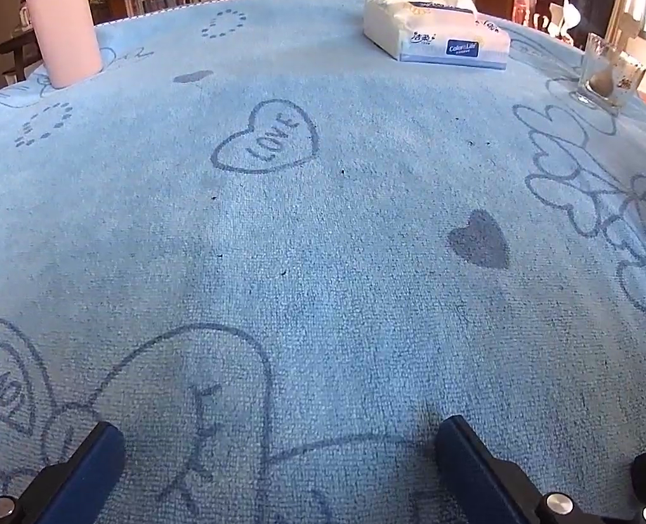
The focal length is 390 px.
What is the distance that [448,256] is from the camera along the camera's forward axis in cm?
15.8

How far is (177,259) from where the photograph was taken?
15.1cm

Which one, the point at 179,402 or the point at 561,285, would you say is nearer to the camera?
the point at 179,402

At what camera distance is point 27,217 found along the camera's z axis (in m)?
0.168

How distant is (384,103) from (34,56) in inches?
123.93

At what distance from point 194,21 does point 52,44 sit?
175mm

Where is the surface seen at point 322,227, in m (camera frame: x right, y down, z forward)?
(0.000, -0.015, 0.166)

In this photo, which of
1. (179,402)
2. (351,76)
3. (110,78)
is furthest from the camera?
(110,78)

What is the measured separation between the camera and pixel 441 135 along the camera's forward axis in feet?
0.745

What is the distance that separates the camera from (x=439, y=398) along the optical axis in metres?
0.116

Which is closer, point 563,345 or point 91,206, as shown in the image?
point 563,345

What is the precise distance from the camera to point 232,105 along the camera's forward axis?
0.795 ft

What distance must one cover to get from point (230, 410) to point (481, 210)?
0.146m

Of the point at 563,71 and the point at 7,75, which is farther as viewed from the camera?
the point at 7,75

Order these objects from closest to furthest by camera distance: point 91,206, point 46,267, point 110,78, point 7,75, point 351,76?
1. point 46,267
2. point 91,206
3. point 351,76
4. point 110,78
5. point 7,75

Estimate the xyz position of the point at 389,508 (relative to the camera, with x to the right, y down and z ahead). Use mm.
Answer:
(20, 67, 91)

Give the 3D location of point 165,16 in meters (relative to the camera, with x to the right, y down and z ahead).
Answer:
(-0.187, -0.326, 0.402)

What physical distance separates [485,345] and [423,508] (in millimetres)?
62

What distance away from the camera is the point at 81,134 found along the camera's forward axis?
224mm

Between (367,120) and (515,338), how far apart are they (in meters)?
0.158

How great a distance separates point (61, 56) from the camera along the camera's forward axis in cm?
30.2

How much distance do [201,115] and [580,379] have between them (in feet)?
0.821

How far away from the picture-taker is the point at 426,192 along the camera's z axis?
0.187 metres
